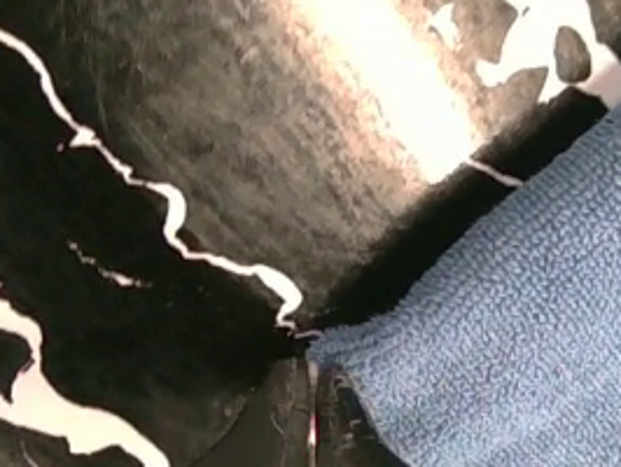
At what distance from the camera does the spot at (64,38) appear? (in inches)
=> 4.8 in
Which has more distance from the camera: the spot at (225,332) or the spot at (92,26)?
=> the spot at (225,332)
Quick sanity check: the spot at (615,89) more than 3 in out from the camera?
=> yes
In this image, which is closer: the spot at (285,444) or the spot at (110,454)?
=> the spot at (285,444)
At what distance from the camera does the spot at (610,386) appear? (in inches)
=> 6.3 in
For the log: distance between the spot at (615,89) and the spot at (610,386)? (in inches)
=> 2.0 in
